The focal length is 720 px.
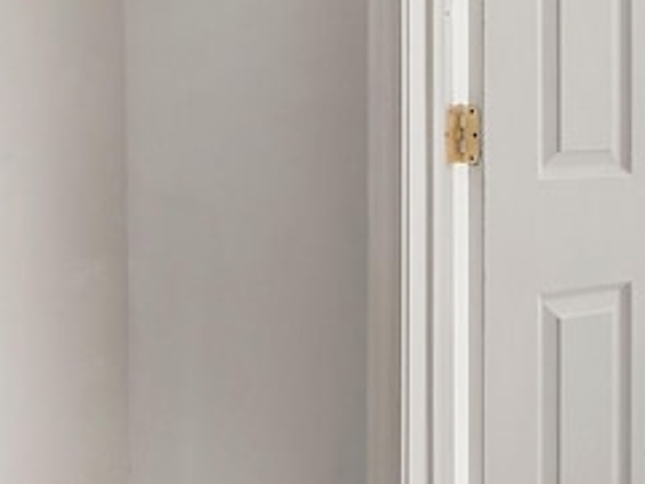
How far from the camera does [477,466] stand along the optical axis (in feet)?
3.66

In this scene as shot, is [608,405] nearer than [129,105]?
Yes

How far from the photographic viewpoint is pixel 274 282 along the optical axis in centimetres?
126

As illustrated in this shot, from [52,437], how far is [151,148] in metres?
0.66

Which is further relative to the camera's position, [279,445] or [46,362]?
[46,362]

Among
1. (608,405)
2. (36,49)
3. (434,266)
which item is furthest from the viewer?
(36,49)

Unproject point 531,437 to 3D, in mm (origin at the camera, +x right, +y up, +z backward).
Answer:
(316, -288, -1149)

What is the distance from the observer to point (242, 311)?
1.35 m

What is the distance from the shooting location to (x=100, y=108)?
162cm

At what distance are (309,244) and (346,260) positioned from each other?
0.30ft

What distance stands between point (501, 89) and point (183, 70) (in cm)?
68

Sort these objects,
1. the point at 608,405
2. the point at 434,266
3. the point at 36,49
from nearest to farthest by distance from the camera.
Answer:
the point at 434,266 < the point at 608,405 < the point at 36,49

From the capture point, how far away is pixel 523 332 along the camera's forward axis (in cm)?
111

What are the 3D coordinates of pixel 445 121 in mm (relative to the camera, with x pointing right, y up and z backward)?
(174, 174, -1011)

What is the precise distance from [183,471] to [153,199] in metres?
0.57

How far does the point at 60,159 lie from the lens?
5.18ft

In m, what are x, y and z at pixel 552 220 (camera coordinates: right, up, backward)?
(0.35, 0.04, -1.12)

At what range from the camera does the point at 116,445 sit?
1752 millimetres

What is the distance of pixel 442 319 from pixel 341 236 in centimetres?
20

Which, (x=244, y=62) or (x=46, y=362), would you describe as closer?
(x=244, y=62)

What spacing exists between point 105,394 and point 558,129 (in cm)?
118

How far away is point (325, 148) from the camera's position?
1126mm

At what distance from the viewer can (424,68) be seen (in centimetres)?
97
